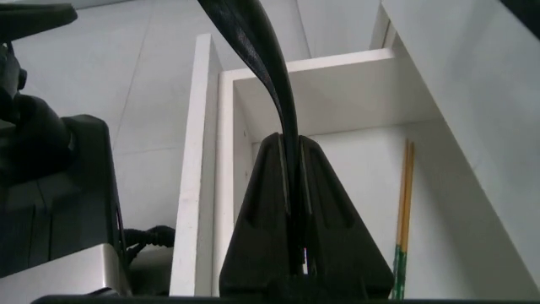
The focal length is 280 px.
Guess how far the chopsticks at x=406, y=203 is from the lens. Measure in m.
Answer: Around 0.345 m.
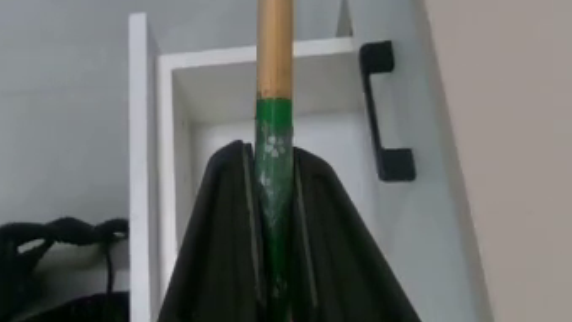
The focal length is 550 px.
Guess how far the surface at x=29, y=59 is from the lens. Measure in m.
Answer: Around 1.059 m.
